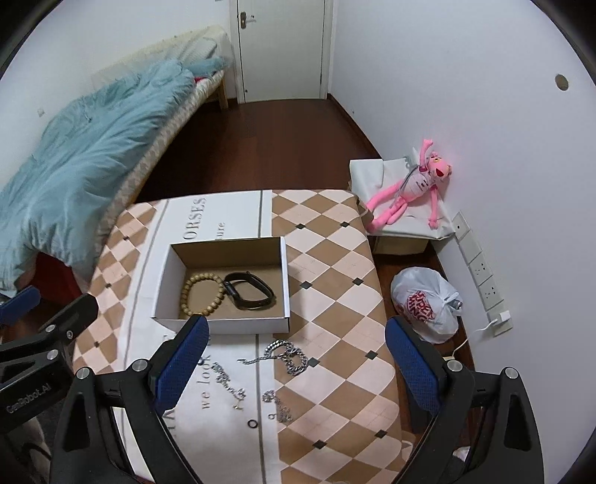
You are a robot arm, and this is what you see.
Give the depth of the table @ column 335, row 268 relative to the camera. 14.6 inches
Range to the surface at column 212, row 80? 49.2 inches
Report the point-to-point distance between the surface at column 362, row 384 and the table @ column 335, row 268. 7.4 inches
